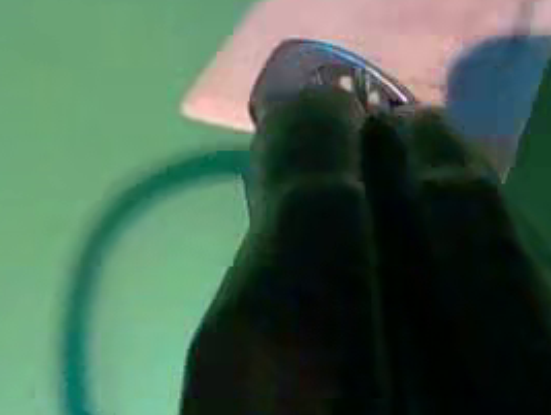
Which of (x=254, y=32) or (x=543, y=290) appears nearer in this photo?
(x=543, y=290)

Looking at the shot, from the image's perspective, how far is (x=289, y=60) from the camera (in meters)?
0.161

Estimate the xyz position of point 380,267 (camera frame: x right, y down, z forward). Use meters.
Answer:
(0.009, 0.005, 0.074)

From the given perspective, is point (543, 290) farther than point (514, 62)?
No

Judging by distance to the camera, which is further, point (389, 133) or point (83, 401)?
point (83, 401)

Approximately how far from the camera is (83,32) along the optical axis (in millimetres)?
180

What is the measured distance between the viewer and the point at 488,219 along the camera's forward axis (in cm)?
7.0

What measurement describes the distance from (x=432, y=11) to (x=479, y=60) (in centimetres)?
1.3

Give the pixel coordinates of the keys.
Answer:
(329, 75)

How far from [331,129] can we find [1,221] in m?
0.108

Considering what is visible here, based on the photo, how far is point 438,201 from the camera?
72mm

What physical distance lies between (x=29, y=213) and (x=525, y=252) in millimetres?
127

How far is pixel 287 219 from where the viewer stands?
7.2cm

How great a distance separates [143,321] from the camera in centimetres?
16.1

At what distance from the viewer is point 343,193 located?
0.074 m

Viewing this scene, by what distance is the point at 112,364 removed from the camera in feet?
0.533

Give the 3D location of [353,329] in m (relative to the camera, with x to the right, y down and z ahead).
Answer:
(0.006, 0.009, 0.063)
